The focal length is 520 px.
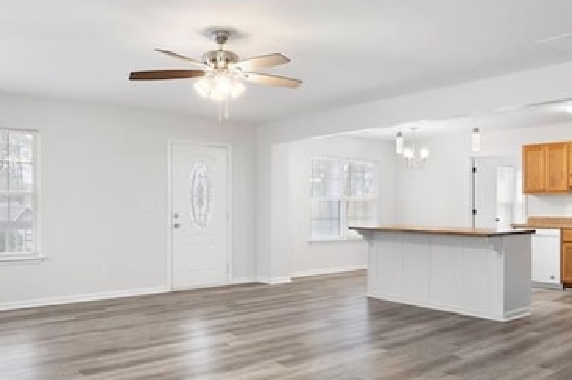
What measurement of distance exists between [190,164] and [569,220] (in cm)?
566

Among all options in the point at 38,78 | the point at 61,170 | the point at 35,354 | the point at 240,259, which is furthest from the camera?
the point at 240,259

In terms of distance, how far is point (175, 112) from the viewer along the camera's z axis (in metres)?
7.10

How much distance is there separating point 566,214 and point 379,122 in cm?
379

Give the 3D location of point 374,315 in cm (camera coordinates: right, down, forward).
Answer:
(94, 134, 553)

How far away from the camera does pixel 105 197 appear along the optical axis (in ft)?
21.5

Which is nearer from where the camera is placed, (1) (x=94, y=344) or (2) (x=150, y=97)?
(1) (x=94, y=344)

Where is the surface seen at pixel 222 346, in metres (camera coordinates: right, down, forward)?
(-0.54, 1.31, 4.30)

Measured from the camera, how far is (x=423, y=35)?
3925 millimetres

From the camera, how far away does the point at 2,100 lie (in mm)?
5864

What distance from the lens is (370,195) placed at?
32.9 feet

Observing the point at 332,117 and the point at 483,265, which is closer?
the point at 483,265

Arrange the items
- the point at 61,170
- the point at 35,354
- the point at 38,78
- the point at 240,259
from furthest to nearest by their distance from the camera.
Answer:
the point at 240,259 > the point at 61,170 > the point at 38,78 > the point at 35,354

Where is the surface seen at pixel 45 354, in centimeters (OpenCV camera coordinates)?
(-190, 130, 404)

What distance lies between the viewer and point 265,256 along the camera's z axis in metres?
7.94

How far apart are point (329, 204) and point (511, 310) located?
441 cm

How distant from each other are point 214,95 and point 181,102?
2625mm

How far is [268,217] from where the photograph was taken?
790 cm

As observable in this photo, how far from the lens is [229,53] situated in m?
3.90

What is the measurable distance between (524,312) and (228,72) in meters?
4.01

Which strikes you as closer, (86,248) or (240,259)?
(86,248)

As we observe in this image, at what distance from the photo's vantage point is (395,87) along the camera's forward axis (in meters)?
5.62

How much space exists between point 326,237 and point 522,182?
129 inches
